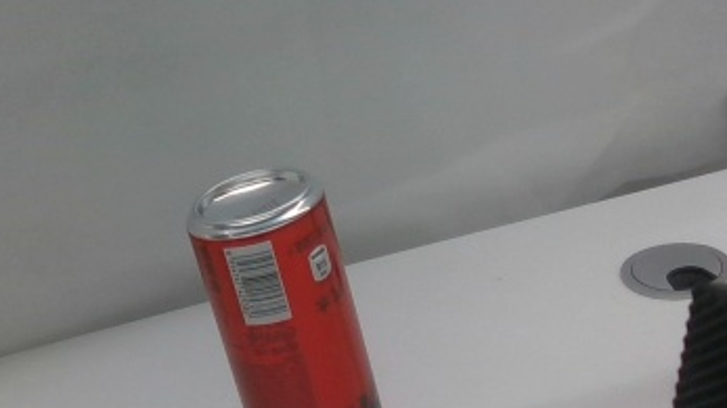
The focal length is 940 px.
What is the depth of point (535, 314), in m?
0.493
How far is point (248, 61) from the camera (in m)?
0.585
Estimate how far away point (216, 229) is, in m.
0.343
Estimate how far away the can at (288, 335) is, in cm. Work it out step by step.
Actual span: about 5.2 cm
Edge pixels: (227, 354), (357, 316)
Span in pixels = sqrt((357 - 227)^2 + (354 - 316)^2) = 135 px
Distance from the camera = focal length * actual span / span in pixels = 940 * 5.2 / 135 = 36.2 cm
